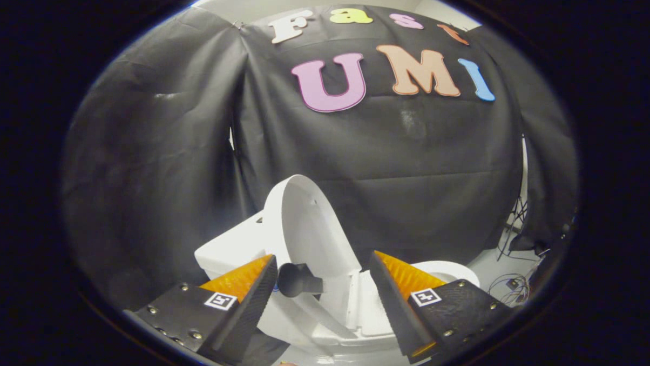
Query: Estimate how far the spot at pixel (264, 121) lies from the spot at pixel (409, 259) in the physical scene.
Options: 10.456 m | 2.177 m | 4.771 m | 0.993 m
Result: 0.993 m
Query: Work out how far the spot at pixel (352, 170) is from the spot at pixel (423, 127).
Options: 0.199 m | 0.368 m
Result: 0.368 m
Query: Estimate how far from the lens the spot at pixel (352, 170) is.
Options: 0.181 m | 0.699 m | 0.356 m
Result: 0.699 m
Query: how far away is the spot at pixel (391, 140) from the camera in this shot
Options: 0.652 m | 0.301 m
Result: 0.652 m
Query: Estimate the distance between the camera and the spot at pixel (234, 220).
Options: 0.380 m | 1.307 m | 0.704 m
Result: 0.704 m
